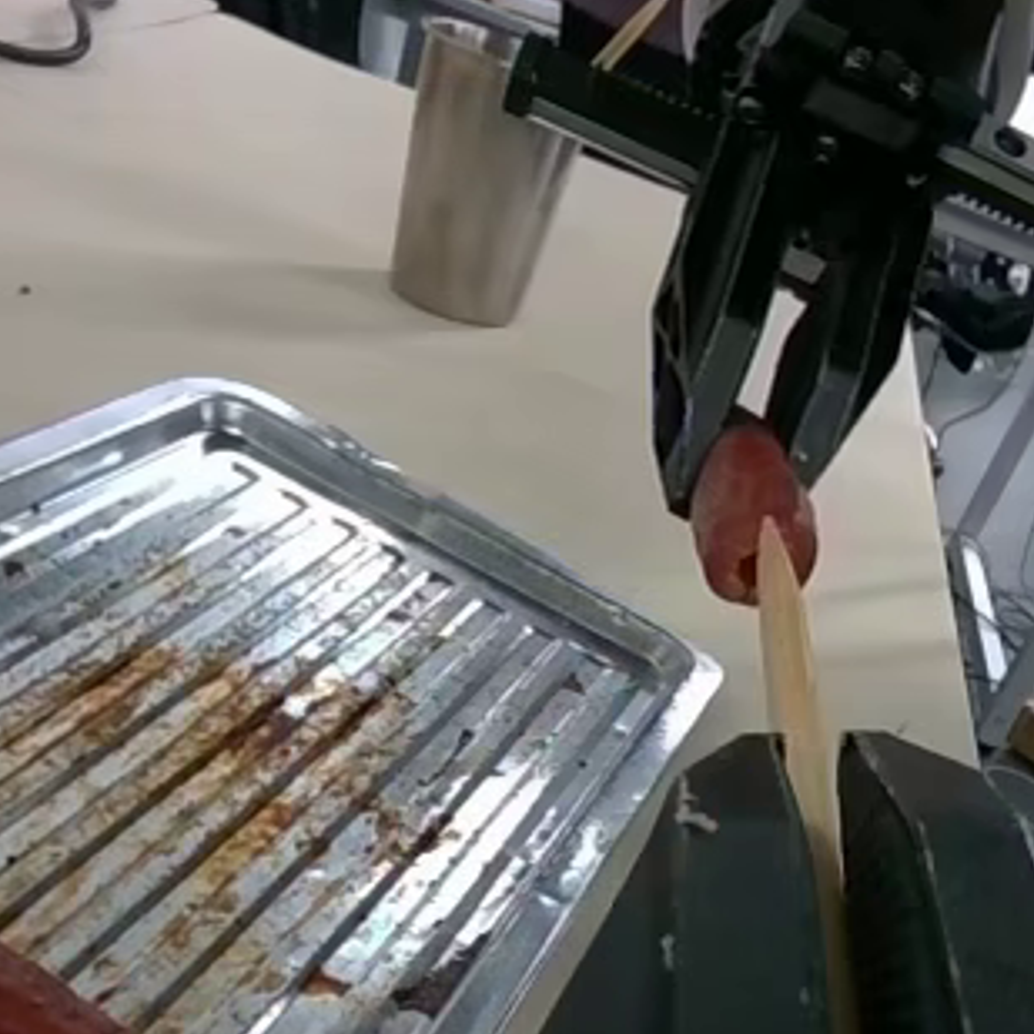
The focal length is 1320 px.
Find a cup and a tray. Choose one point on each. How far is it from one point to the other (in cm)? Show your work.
Cup: pixel (486, 172), depth ≈ 43.9 cm
Tray: pixel (286, 757), depth ≈ 23.6 cm
Difference in the image plane ≈ 18.9 cm
Depth difference = 43.9 - 23.6 = 20.3 cm
Straight-line distance = √(difference in the image plane² + depth difference²) = √(18.9² + 20.3²) = 27.7 cm
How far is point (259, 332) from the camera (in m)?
0.40
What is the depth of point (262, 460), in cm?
31.7
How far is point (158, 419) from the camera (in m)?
0.31
